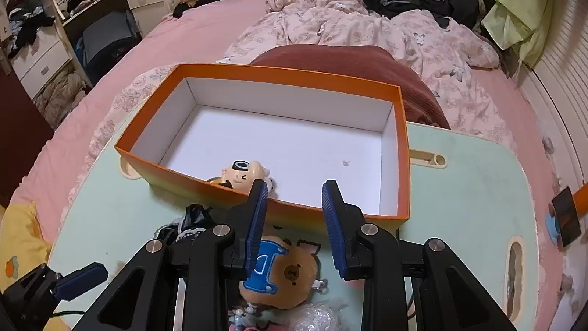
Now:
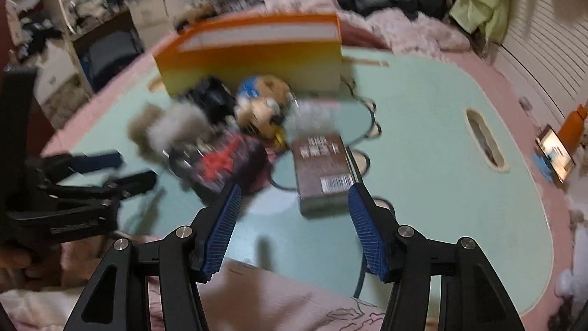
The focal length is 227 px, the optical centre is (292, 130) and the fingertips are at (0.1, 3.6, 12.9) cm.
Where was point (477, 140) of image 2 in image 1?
[508, 285]
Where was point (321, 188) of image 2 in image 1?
out of view
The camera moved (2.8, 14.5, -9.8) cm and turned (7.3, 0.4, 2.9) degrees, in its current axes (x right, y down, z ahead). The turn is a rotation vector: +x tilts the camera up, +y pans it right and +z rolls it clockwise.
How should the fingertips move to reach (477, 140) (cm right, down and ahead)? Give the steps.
Same point in image 1: (508, 285)
Lens distortion: too large to triangulate
Estimated depth ~ 18.1 cm
Right of the camera ~ 19.5 cm
Down from the camera ~ 1.1 cm
Offset = (right, down, depth) - fingertips = (19.5, 1.1, 18.1) - (0.1, 3.6, 12.9) = (19.4, -2.5, 5.2) cm
Would the fingertips close on that exact spot? no
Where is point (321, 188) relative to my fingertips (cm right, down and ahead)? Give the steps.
Same point in image 1: out of view, so can't triangulate
Estimated depth ~ 14.2 cm
Right of the camera = (x - centre x) * depth / focal length = (321 - 292) * 14.2 / 227 = 1.8 cm
Down from the camera = (y - centre y) * depth / focal length = (188 - 130) * 14.2 / 227 = 3.6 cm
Offset = (right, down, depth) - fingertips = (1.8, 3.6, 14.2) - (0.1, 3.6, 12.9) = (1.7, 0.0, 1.3) cm
Would the fingertips close on that exact spot? maybe
